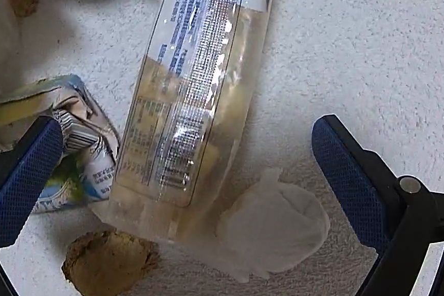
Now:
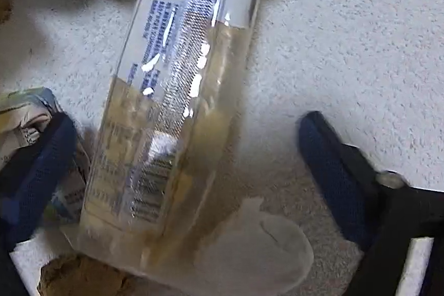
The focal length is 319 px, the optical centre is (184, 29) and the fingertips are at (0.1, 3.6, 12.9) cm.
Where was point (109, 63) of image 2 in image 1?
[135, 50]
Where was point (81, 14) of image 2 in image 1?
[108, 5]
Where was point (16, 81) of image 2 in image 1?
[43, 69]
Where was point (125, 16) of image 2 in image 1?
[149, 6]
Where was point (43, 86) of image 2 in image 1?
[72, 72]
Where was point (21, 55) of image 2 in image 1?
[49, 45]
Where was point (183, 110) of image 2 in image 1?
[209, 85]
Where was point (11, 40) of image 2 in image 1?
[39, 31]
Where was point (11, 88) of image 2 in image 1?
[39, 76]
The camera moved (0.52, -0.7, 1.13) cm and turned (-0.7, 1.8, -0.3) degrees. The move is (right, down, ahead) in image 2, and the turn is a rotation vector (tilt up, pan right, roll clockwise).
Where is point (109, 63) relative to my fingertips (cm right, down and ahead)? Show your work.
Match in image 1: (135, 50)
Lens distortion: small
With the camera's turn undone = (135, 50) rotated by (0.7, -1.8, 0.3) degrees = (125, 46)
Shift in y = 46 - 63 = -17 px
Pixels from centre = 46 - 29 = 17 px
Depth = (focal length · move down - pixels from centre · move ahead) / shift = (319 · (-0.7) - 17 · 1.13) / (-17) = (-223.3 - 19.21) / (-17) = -242.51 / (-17) = 14.3 cm
Right of the camera = (x - centre x) · depth / focal length = (109 - 184) · 14.3 / 319 = -3.4 cm
Down from the camera = (y - centre y) · depth / focal length = (63 - 29) · 14.3 / 319 = 1.5 cm
From the fingertips = (right, down, depth) - fingertips = (-3.4, 1.5, 14.3) - (0.1, 3.6, 12.9) = (-3.5, -2.1, 1.4) cm
Would the fingertips close on that exact spot? no
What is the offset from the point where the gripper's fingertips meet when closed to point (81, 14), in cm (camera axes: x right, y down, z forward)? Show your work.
Match in image 1: (108, 5)
Lens distortion: too large to triangulate
Estimated depth ≈ 14.5 cm
Right of the camera = (x - centre x) · depth / focal length = (81 - 184) · 14.5 / 319 = -4.7 cm
Down from the camera = (y - centre y) · depth / focal length = (14 - 29) · 14.5 / 319 = -0.7 cm
From the fingertips = (right, down, depth) - fingertips = (-4.7, -0.7, 14.5) - (0.1, 3.6, 12.9) = (-4.8, -4.3, 1.6) cm
Would the fingertips close on that exact spot? no
